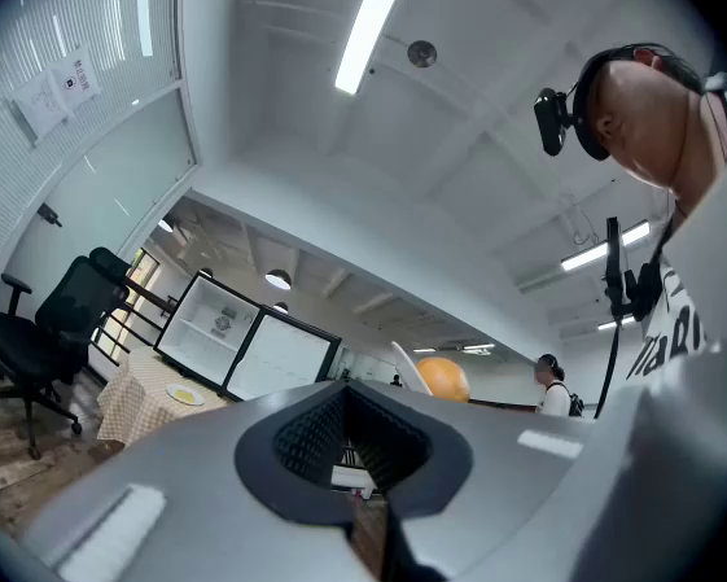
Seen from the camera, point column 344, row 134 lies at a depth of 2.18m.
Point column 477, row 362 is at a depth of 5.49m.
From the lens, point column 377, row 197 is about 2.54m away.
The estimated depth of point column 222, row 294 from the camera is 0.89m.
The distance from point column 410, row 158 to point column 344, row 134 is 0.94m.
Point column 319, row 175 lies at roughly 2.27m from the camera.
